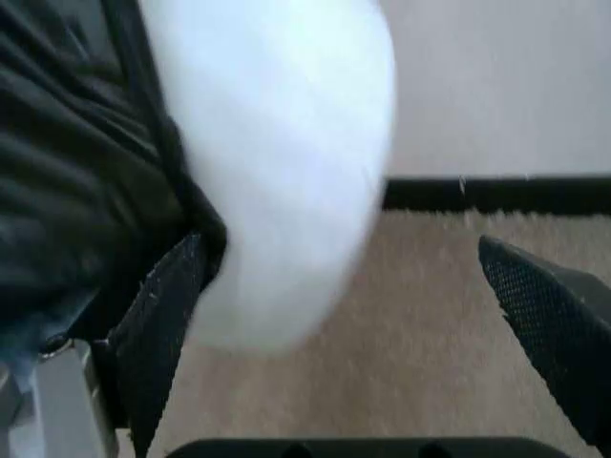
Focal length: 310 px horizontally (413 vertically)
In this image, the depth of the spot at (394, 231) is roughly 518 millimeters.
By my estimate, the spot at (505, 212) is 456 millimeters from the camera.
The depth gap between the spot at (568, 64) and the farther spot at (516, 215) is 134 millimeters.
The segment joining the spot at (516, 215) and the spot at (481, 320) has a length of 142 millimeters.
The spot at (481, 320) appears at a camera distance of 400 millimeters.
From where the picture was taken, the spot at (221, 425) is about 460 millimeters away.
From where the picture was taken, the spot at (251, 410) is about 454 millimeters away.
